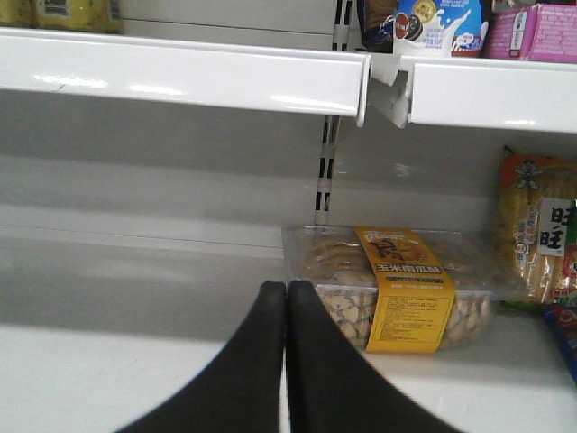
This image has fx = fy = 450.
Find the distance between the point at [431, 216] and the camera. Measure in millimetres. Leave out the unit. 622
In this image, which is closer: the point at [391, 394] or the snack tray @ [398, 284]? point at [391, 394]
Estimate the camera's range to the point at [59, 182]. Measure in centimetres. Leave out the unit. 64.1
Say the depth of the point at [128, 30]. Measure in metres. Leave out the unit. 0.558
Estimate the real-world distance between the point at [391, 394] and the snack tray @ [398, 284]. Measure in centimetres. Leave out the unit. 36.5
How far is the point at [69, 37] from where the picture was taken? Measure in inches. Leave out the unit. 9.4
